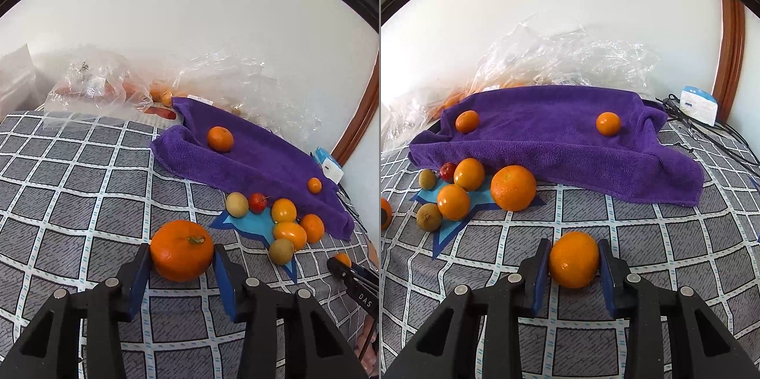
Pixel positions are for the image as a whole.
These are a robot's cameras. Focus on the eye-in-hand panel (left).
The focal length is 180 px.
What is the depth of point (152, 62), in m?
0.344
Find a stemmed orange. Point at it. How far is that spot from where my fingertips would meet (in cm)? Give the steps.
Where the fingertips would meet: pixel (181, 248), depth ≈ 13.1 cm
Stemmed orange: pixel (182, 250), depth ≈ 9.5 cm
Forward = object depth - fingertip depth = 9.5 - 13.1 = -3.6 cm
Right of the fingertips ≈ 0.1 cm
Down from the fingertips ≈ -0.9 cm
Total distance = sqrt(forward^2 + right^2 + down^2) = sqrt((-3.6)^2 + 0.1^2 + (-0.9)^2) = 3.7 cm
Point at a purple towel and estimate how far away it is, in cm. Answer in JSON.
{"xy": [257, 164], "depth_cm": 27.5}
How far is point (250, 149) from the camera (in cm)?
30.8
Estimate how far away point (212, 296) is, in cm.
11.7
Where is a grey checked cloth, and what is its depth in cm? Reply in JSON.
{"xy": [62, 187], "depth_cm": 13.7}
